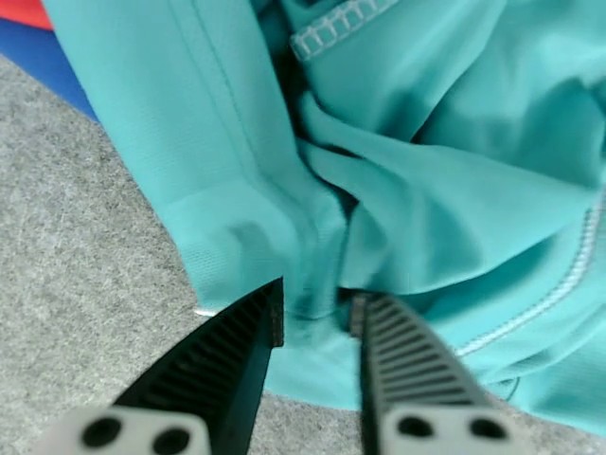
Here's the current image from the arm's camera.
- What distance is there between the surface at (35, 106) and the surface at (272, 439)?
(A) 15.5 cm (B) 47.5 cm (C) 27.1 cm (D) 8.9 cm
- A
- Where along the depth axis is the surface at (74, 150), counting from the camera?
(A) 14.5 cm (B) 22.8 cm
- A
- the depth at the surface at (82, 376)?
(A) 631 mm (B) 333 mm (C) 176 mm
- C
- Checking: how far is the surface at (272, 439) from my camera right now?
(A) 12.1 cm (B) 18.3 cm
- B
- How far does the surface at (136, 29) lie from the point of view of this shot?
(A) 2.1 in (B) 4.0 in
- B
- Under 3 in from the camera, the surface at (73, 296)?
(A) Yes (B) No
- B
